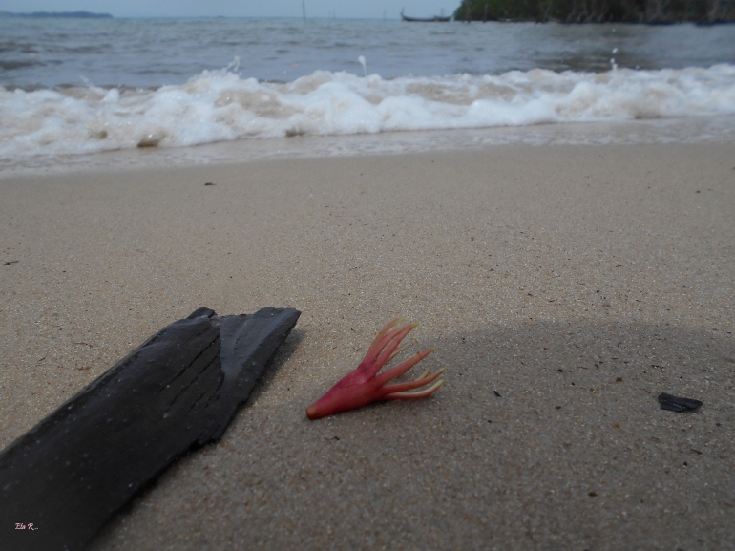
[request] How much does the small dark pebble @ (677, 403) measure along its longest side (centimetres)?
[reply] 1.1 cm
